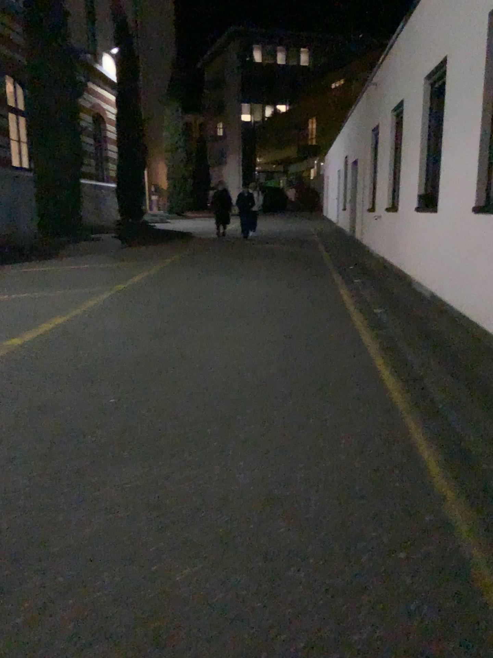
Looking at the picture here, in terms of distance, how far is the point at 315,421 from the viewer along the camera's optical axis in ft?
11.2

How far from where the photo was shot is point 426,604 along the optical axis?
1901 mm

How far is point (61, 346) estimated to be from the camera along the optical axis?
4.70 metres

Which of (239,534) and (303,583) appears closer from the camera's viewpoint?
(303,583)

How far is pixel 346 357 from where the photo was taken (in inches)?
185

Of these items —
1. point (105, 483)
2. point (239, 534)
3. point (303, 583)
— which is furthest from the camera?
point (105, 483)

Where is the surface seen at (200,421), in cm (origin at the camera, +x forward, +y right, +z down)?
(333, -28, 61)

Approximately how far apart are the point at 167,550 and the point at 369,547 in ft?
2.67

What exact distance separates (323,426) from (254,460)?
2.08 feet

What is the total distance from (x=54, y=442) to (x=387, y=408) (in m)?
2.11

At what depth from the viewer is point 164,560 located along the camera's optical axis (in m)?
2.08

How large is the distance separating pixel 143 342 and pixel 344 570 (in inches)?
128

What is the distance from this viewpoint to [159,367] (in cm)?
428

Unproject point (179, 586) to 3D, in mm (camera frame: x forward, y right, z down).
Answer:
(1950, -236, 949)

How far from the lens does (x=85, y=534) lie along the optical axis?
2215 mm

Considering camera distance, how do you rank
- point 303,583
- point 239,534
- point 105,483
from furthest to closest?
1. point 105,483
2. point 239,534
3. point 303,583

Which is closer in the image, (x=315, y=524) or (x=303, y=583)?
(x=303, y=583)

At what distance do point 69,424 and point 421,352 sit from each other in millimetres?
3043

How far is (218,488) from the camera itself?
2.60 m

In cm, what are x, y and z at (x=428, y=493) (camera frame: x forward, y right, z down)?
(262, 88, 83)

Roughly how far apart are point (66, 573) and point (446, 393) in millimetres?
2845

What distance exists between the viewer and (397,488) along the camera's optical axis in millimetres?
2650
